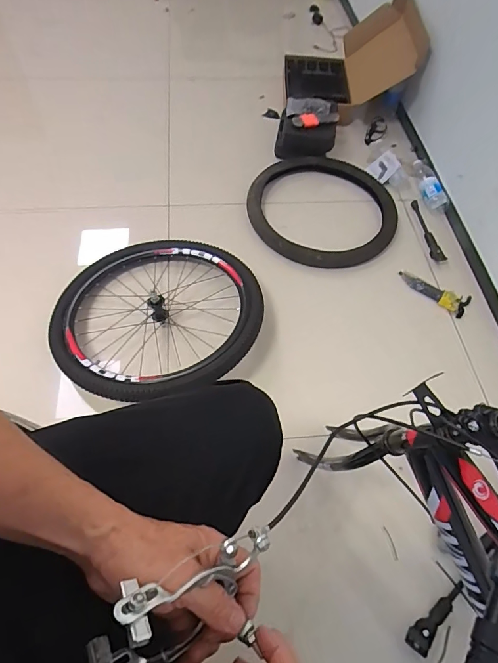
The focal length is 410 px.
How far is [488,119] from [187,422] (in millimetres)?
1279

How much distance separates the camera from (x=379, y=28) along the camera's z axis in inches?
56.86

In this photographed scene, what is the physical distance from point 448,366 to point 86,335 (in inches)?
35.49

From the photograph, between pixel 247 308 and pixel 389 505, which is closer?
pixel 389 505

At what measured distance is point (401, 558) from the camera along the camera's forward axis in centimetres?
84.3

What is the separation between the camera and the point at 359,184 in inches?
53.23

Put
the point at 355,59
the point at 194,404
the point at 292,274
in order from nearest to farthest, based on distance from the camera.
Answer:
the point at 194,404, the point at 292,274, the point at 355,59

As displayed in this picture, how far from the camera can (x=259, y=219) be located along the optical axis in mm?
1273

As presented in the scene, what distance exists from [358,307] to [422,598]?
26.08 inches

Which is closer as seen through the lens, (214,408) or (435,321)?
(214,408)

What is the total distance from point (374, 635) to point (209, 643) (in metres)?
0.66

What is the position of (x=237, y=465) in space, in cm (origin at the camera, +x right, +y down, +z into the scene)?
(-1.3, 15.6, 48.1)

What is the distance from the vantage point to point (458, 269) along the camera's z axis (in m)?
1.21

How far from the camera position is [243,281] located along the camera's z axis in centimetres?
106.9

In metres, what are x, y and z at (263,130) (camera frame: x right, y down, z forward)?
(0.063, -0.859, 1.762)

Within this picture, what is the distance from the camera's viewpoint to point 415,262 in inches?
47.76

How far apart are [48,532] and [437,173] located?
1.43 meters

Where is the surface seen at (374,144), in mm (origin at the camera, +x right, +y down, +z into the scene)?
(451, -676, 1488)

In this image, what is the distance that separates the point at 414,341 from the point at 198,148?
4.450ft

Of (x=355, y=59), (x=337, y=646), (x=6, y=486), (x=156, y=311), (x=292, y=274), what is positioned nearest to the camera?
(x=6, y=486)

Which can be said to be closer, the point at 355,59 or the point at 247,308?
the point at 247,308

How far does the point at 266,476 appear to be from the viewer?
19.12 inches

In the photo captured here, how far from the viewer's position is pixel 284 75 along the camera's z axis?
5.227 ft
